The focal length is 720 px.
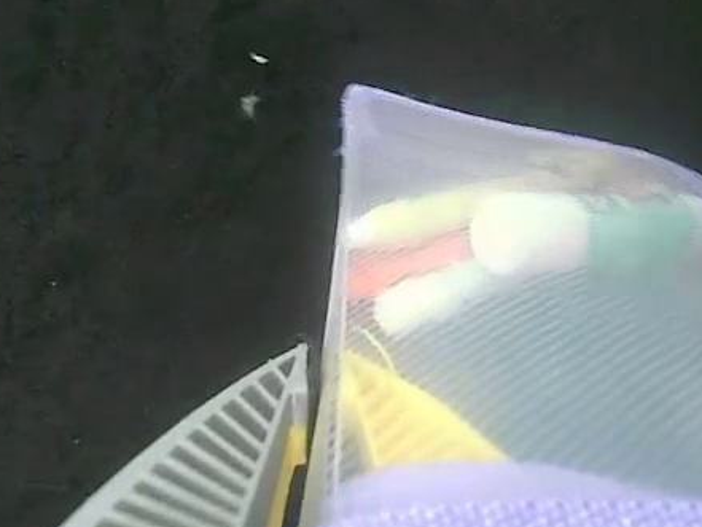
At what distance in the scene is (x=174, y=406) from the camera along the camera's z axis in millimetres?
264

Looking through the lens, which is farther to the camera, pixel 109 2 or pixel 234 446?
pixel 109 2

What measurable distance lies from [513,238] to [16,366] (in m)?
0.179

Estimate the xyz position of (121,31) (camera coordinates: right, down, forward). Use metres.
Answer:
(-0.081, -0.082, 0.261)

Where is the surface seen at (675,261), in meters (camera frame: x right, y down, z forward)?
(0.114, -0.001, 0.249)

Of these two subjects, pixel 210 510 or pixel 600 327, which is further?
pixel 600 327

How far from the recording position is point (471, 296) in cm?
22.2

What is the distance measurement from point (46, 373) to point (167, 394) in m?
0.042

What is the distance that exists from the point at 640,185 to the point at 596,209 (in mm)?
23

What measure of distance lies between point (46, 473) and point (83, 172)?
0.351 ft

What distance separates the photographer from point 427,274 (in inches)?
8.90

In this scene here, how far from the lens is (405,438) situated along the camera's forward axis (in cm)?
10.5

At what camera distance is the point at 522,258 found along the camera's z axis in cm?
23.9

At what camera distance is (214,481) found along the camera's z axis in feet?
0.320

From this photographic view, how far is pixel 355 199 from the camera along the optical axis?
0.794 feet

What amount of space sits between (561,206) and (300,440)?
16.5 cm

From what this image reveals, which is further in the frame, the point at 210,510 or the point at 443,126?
the point at 443,126

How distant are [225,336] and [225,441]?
0.528 ft

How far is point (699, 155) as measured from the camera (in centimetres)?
26.8

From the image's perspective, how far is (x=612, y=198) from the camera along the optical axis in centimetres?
25.6

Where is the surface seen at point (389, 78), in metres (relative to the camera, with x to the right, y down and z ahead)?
(0.014, -0.068, 0.264)
